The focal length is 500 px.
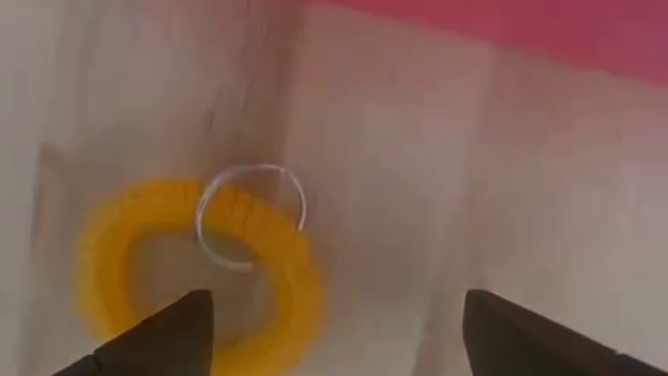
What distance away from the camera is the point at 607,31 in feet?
0.371

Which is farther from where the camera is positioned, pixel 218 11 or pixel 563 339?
pixel 218 11

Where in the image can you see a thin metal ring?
[252, 211]

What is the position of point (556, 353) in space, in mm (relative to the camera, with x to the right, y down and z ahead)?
(33, 25, 76)

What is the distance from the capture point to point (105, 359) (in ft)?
0.221

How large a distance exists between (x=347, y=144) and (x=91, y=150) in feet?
0.175

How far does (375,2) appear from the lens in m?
0.105

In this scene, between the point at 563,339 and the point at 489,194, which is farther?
the point at 489,194

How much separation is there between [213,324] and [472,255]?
0.059 metres

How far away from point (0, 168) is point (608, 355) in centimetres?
11.6

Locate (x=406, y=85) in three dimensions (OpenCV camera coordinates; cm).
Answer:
(1.5, -2.1, 10.8)

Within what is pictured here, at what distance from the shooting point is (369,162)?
0.109 meters

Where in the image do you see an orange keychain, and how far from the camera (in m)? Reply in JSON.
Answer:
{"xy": [199, 284], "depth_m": 0.105}

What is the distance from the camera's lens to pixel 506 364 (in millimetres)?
89

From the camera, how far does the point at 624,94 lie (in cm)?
11.5

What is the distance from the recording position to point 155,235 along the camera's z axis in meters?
0.101

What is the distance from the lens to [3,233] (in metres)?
0.100

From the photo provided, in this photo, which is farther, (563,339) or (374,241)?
(374,241)

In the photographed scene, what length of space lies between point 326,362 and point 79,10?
0.298 feet
